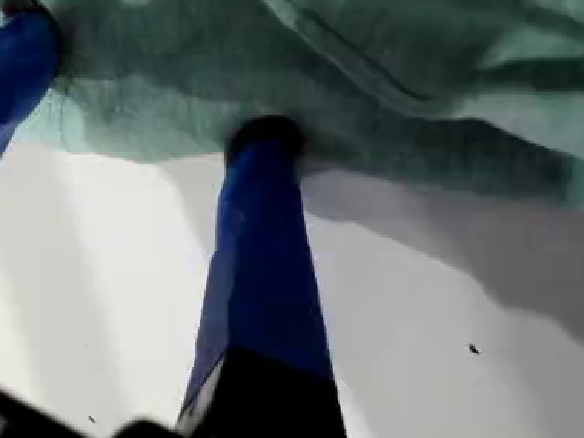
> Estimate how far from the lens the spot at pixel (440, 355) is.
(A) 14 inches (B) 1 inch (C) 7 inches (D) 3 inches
C
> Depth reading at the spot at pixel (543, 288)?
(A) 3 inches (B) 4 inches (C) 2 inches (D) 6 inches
D
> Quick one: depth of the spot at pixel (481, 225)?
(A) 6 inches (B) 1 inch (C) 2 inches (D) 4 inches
A
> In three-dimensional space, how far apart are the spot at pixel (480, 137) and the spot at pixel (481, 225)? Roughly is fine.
1 inch.
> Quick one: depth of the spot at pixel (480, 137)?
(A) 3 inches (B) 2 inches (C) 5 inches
C
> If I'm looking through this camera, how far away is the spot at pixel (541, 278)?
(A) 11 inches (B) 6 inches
B
